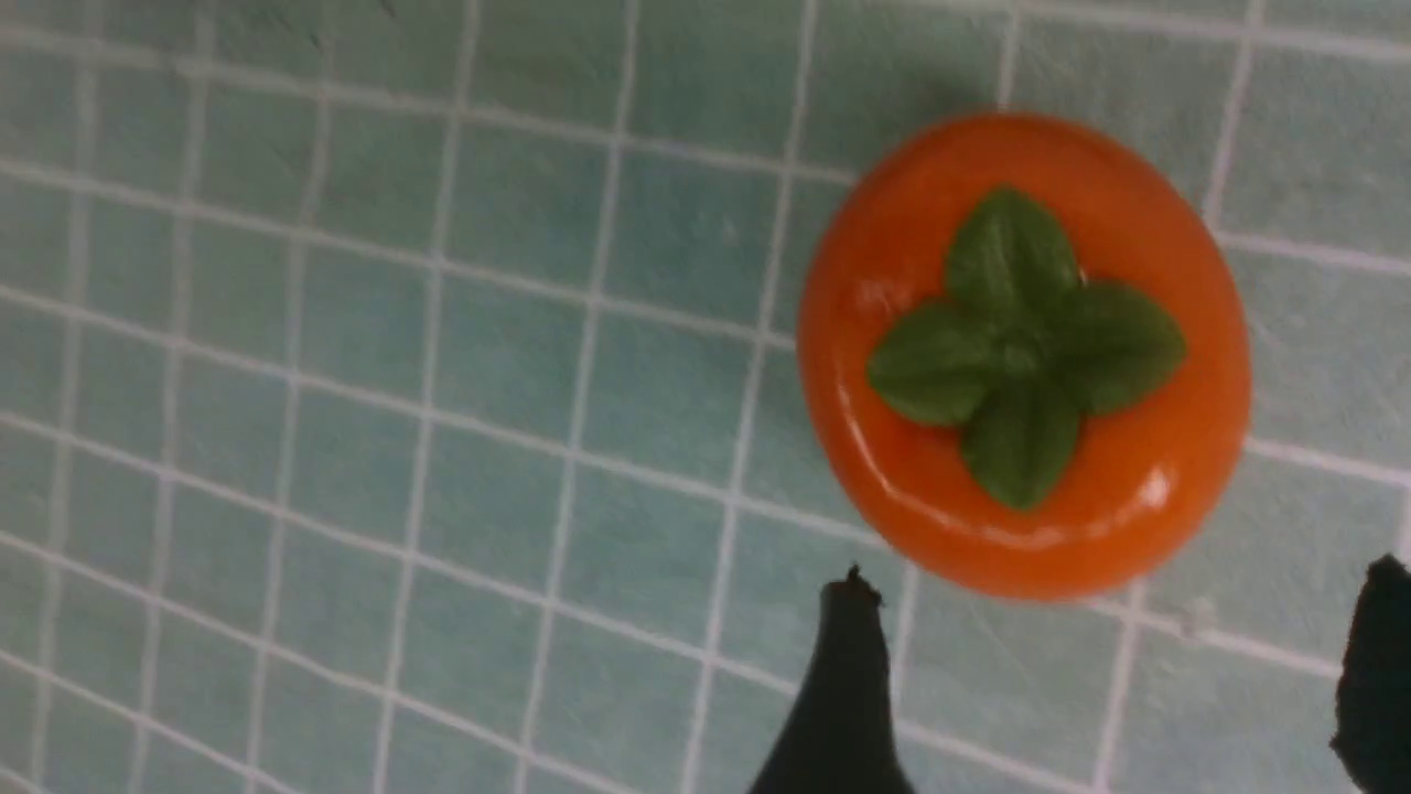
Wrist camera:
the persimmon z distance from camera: 7 inches
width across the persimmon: 3 inches
